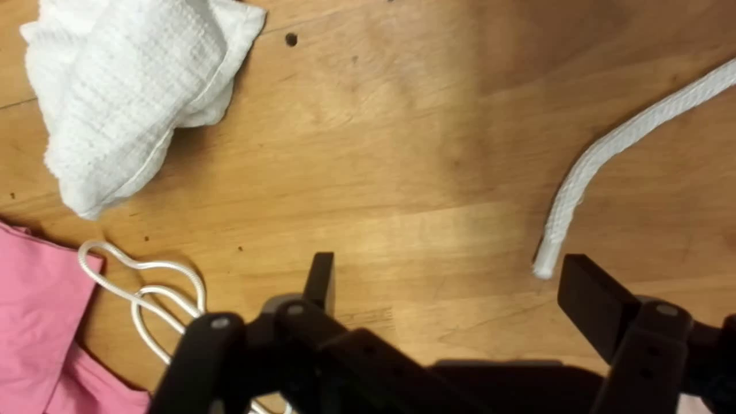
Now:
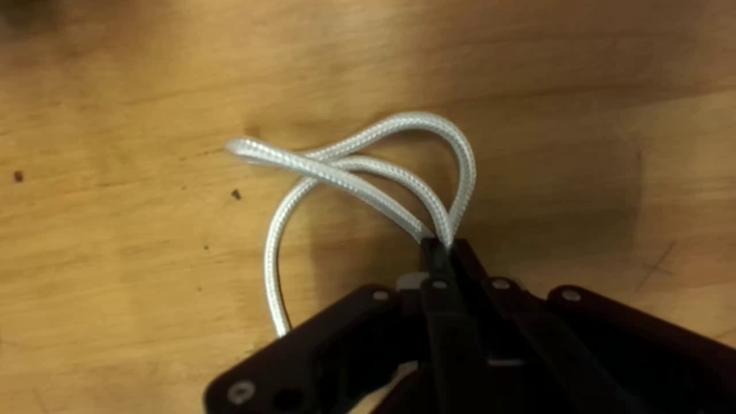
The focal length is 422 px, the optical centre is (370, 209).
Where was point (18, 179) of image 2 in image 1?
[146, 239]
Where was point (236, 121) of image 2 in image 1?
[238, 216]
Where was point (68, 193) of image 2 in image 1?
[167, 246]
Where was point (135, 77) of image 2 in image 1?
[195, 197]
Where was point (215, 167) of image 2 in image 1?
[230, 236]
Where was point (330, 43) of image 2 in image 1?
[276, 184]
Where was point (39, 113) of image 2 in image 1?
[155, 211]
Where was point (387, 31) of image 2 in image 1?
[299, 179]
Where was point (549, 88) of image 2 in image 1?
[374, 204]
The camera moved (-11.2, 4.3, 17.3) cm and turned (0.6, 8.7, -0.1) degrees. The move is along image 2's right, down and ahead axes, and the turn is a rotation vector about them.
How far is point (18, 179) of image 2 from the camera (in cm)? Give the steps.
Match in image 1: (146, 239)
Lens distortion: small
Without the rotation = (146, 239) rotated by (-0.6, -8.7, 0.1) degrees = (56, 246)
Shift in y = 246 - 179 = 67 px
Pixels from centre = 246 - 209 = 37 px
Depth = (focal length * move down - pixels from centre * move ahead) / shift = (422 * 4.3 - 37 * 17.3) / 67 = (1814.6 - 640.1) / 67 = 1174.5 / 67 = 17.5 cm
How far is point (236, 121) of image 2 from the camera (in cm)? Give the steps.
Match in image 1: (238, 216)
Lens distortion: small
Without the rotation = (238, 216) rotated by (-0.6, -8.7, 0.1) degrees = (163, 221)
Shift in y = 221 - 121 = 100 px
Pixels from centre = 221 - 209 = 12 px
Depth = (focal length * move down - pixels from centre * move ahead) / shift = (422 * 4.3 - 12 * 17.3) / 100 = (1814.6 - 207.6) / 100 = 1607 / 100 = 16.1 cm
